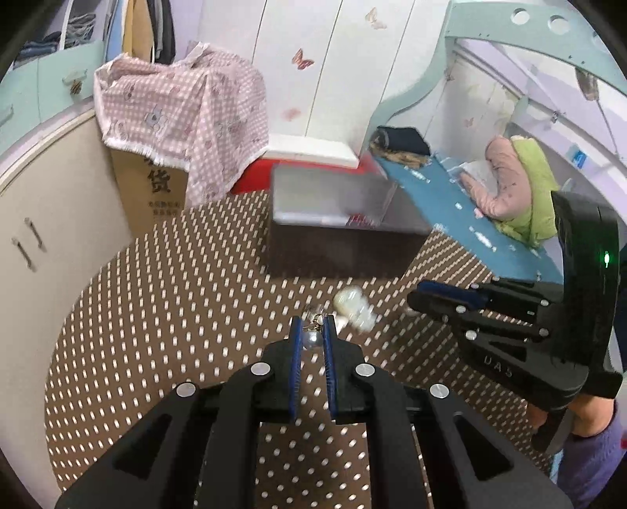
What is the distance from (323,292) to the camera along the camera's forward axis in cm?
22.0

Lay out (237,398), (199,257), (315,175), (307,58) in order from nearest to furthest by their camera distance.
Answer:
(237,398)
(199,257)
(315,175)
(307,58)

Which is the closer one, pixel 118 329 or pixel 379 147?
pixel 118 329

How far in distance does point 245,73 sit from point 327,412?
3.986 feet

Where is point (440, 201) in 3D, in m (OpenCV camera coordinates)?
(0.626, -0.305, 1.067)

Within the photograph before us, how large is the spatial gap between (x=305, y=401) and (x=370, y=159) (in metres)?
1.46

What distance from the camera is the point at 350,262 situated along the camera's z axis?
0.22m

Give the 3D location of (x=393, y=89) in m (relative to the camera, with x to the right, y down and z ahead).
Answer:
(0.491, -1.073, 1.167)

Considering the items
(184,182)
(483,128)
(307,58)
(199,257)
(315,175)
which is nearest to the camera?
(199,257)

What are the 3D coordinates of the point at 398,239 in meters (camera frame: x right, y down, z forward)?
(0.073, -0.020, 0.200)

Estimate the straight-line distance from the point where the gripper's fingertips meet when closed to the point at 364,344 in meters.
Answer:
0.08

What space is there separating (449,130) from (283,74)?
1.19 metres

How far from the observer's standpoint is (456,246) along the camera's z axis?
1.043 ft

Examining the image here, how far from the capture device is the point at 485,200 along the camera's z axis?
3.619 feet

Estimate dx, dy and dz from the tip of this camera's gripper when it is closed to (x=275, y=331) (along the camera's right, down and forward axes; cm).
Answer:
(-3.1, 2.0, 5.4)

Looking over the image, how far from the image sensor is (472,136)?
1369 millimetres

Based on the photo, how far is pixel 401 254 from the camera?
21.7 cm

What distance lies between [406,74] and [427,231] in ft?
4.95

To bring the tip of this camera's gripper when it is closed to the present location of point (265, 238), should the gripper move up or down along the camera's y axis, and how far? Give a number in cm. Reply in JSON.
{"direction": "up", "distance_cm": 6.1}

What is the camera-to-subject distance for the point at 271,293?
209 mm

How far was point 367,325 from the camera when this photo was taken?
0.20 meters

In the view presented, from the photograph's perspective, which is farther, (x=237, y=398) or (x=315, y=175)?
(x=315, y=175)

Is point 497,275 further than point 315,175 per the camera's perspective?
Yes

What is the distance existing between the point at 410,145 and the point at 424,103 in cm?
40.3

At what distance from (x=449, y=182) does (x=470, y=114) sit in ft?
2.09

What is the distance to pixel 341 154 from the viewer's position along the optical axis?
49.78 inches

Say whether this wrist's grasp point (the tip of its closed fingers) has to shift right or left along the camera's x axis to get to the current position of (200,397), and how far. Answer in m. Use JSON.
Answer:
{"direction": "left", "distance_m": 0.038}
